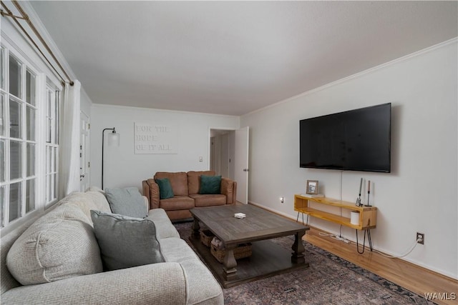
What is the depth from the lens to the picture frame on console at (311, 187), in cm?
373.8
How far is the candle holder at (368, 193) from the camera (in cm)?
300.2
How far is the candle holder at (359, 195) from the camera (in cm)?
300.1
